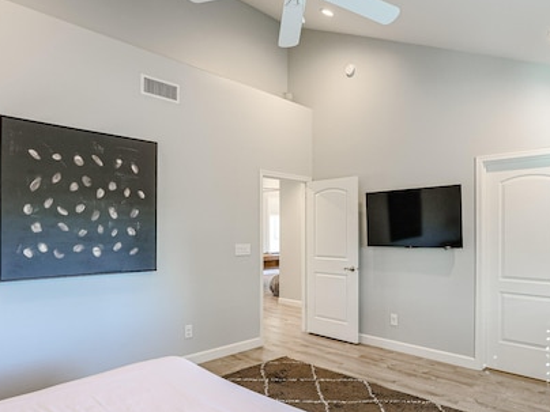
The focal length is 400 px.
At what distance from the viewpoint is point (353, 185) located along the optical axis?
4.76 metres

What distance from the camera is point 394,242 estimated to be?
14.3ft

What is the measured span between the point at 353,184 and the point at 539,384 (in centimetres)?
275

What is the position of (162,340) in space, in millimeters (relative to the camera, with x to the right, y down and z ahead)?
(-1071, 1300, 3760)

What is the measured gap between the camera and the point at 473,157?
3895 mm

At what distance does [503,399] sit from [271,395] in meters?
1.91

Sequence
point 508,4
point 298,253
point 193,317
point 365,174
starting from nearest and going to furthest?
point 508,4, point 193,317, point 365,174, point 298,253

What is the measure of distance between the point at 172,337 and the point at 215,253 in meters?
0.96

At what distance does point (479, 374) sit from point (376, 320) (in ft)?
4.13

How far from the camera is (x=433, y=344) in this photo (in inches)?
159

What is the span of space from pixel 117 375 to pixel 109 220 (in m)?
1.65

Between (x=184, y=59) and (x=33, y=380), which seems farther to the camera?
(x=184, y=59)

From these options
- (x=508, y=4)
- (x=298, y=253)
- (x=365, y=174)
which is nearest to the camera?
(x=508, y=4)

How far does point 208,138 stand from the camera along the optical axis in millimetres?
4245

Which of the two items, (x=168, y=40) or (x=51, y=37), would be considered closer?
(x=51, y=37)

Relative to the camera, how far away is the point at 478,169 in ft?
12.6

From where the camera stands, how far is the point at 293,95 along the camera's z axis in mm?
5618

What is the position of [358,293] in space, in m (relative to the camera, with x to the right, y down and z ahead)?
(1.02, 1.07, 4.69)

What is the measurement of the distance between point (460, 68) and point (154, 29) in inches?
127

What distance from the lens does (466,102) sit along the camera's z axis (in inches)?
156

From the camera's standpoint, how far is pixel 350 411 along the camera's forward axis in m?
2.85

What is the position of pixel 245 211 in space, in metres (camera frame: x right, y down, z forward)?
(-0.33, 0.08, 4.55)

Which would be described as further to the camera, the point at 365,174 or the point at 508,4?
the point at 365,174
